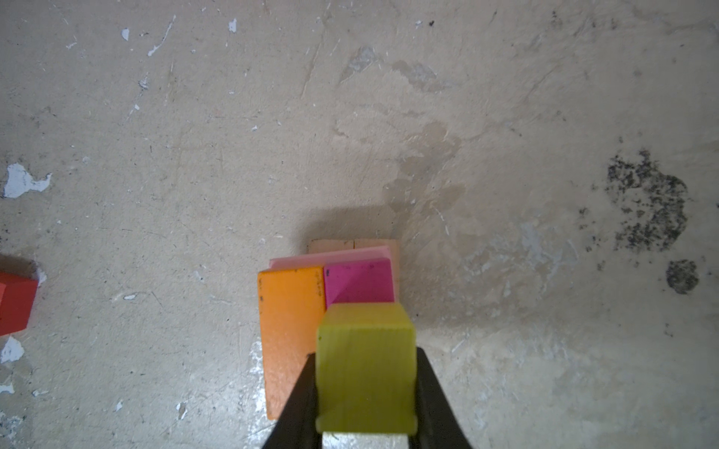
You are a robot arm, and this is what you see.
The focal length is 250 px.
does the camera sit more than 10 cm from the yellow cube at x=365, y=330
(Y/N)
N

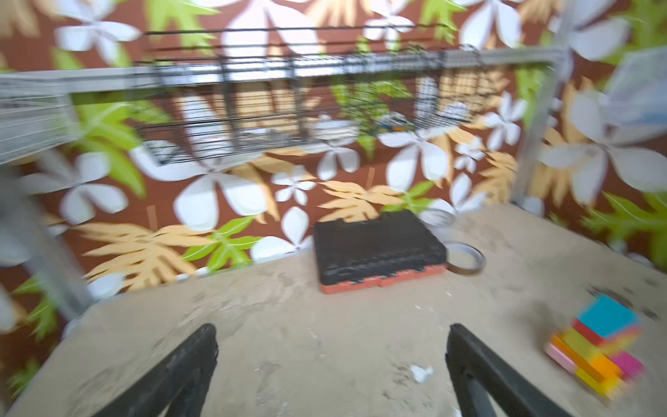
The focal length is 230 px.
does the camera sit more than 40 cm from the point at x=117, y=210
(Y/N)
Y

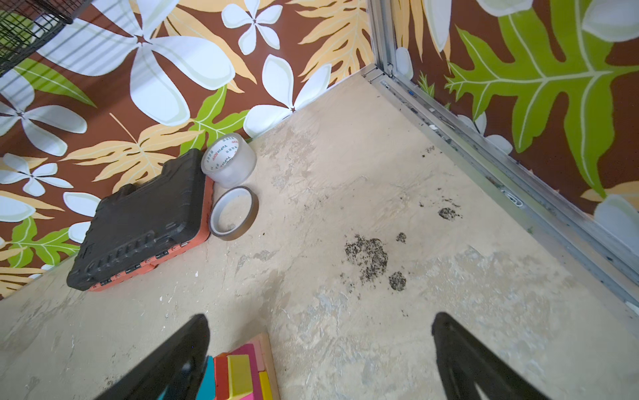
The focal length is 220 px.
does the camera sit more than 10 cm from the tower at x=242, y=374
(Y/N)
Y

